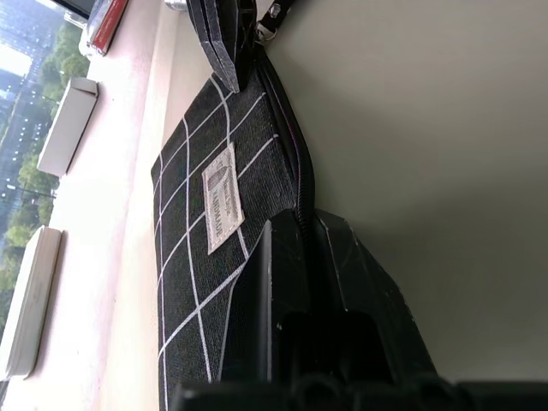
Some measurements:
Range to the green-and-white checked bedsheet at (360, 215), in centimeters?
No green-and-white checked bedsheet visible

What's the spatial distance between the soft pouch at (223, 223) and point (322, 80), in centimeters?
6.5

